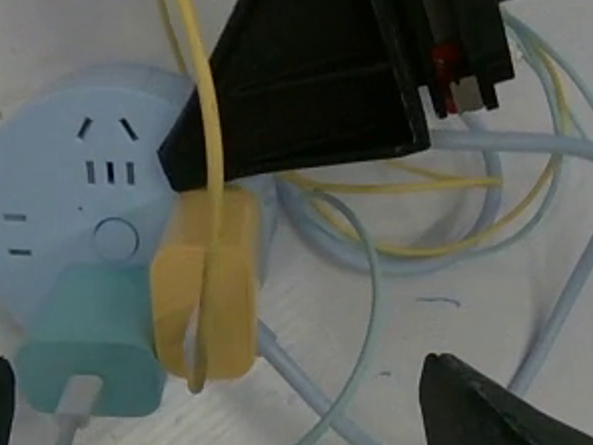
**Out of the round light-blue socket at (80,202) and the yellow plug at (206,302), which is closer in?**
The yellow plug

**Out of the teal plug at (92,340) and pixel (546,288), which is closer in?**
The teal plug at (92,340)

**Out of pixel (490,396) and pixel (166,410), which is closer in?**
Pixel (490,396)

**Out of pixel (110,368) and pixel (294,320), which is closer in?**
Pixel (110,368)

**Tell me the distance from the viewpoint to pixel (290,52). No need to be exact.**
20 centimeters

